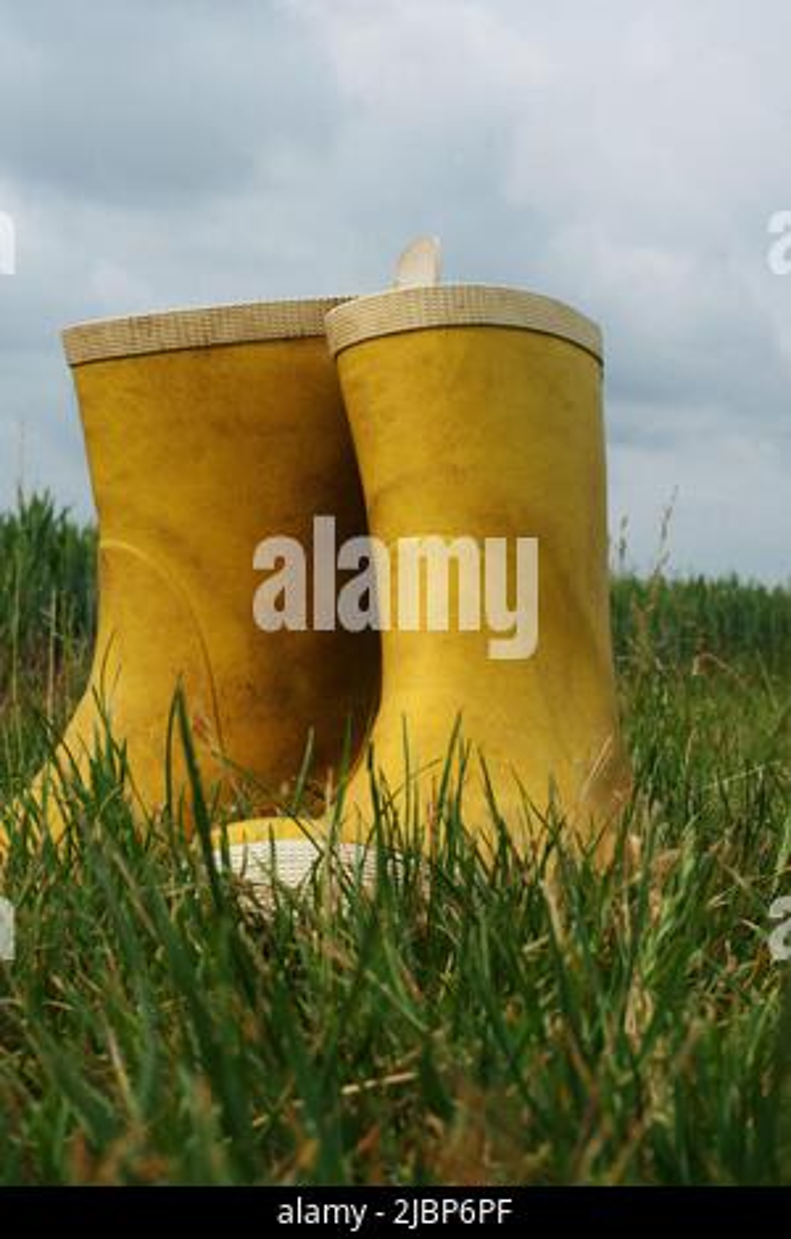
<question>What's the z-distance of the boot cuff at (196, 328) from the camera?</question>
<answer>1042 millimetres</answer>
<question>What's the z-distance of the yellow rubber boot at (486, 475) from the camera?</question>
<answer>973 millimetres</answer>
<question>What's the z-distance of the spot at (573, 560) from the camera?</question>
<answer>997 millimetres</answer>
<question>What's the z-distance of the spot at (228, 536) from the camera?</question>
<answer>1049 millimetres</answer>
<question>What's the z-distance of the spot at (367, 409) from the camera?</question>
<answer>988 millimetres</answer>
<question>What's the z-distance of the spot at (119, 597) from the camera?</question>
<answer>1069 millimetres</answer>
